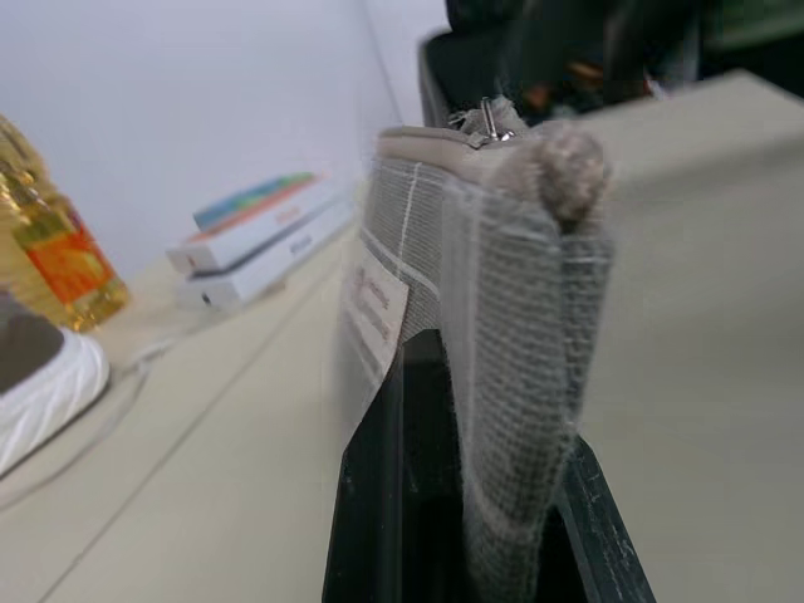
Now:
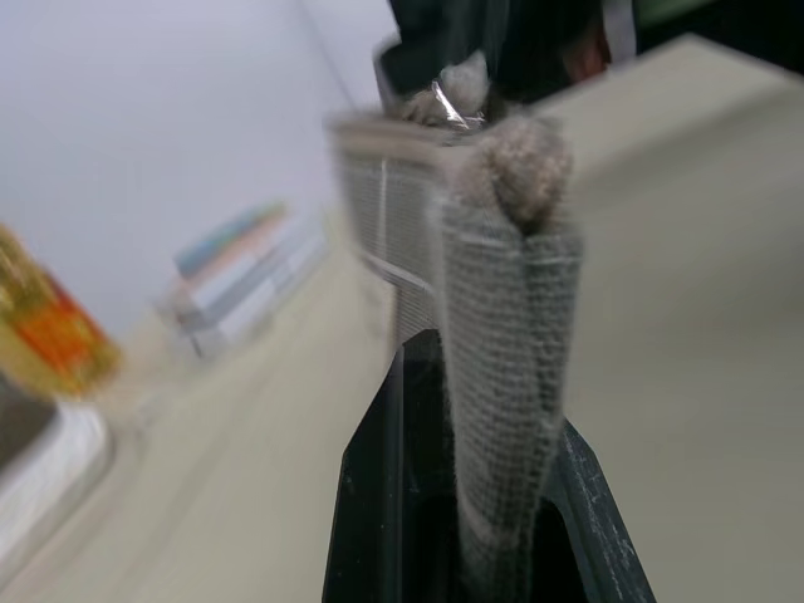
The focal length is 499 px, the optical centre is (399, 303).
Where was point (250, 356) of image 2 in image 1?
[258, 312]
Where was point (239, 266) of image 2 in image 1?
[260, 224]
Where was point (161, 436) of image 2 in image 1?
[158, 375]
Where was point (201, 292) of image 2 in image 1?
[219, 241]
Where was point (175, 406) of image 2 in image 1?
[175, 349]
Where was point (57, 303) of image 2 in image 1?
[71, 231]
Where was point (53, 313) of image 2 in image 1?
[66, 240]
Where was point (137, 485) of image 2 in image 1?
[128, 417]
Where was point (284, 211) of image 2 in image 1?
[312, 180]
